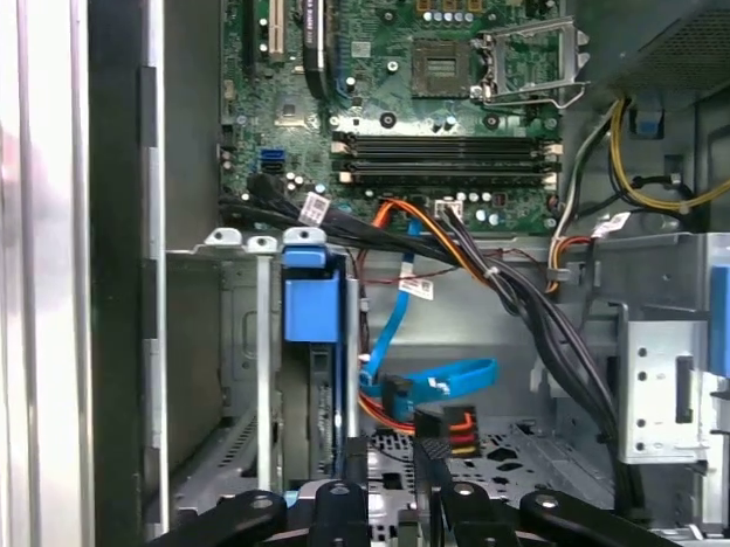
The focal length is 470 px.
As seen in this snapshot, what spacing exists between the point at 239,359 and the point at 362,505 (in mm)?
262

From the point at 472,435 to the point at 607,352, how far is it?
0.197m

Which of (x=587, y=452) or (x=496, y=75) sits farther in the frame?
(x=496, y=75)

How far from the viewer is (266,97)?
1.097 feet

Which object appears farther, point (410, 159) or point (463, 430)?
point (410, 159)

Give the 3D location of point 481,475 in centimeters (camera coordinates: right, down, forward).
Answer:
(7.0, 12.1, 27.6)

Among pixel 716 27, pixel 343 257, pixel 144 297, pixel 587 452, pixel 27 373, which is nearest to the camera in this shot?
pixel 144 297

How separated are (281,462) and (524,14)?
0.338 meters

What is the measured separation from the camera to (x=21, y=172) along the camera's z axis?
13.91 inches

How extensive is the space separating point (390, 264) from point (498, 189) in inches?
3.77

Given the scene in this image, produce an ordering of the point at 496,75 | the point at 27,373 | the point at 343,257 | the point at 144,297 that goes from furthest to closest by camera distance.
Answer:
the point at 27,373, the point at 496,75, the point at 343,257, the point at 144,297

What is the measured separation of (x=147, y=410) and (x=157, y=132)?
111 millimetres

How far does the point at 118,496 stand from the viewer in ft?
0.585

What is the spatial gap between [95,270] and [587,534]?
0.181 metres

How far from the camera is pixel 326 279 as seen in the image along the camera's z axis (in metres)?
0.197

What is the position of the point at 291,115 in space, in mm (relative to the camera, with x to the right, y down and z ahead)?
(-52, -114, 334)

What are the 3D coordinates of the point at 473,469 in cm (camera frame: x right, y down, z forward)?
(6.7, 12.2, 28.5)

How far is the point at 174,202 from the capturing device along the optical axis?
234mm

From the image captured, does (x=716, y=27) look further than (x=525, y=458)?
No

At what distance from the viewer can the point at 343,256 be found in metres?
0.205

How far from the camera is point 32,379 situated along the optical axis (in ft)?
1.160

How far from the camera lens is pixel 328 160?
1.098 ft

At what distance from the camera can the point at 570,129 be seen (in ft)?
1.137
